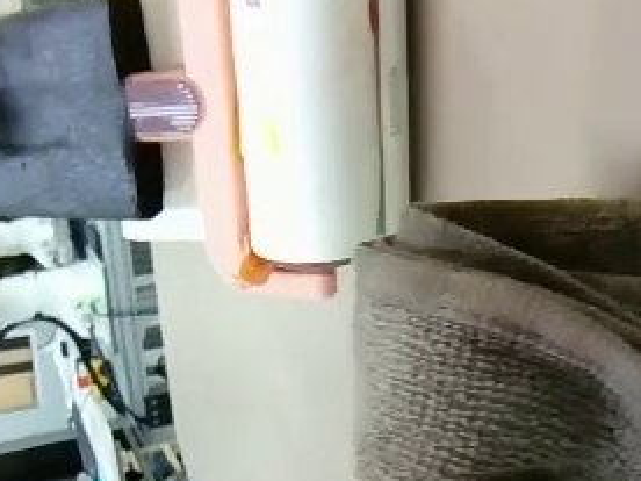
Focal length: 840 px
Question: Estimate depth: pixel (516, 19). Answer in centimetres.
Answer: 23.3 cm

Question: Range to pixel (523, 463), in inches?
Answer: 4.7 in

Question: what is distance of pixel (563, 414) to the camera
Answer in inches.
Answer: 4.7 in

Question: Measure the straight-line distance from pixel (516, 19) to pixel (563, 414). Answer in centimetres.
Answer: 14.6 cm

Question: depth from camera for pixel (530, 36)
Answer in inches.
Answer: 9.0 in

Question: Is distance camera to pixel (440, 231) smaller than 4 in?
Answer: nope

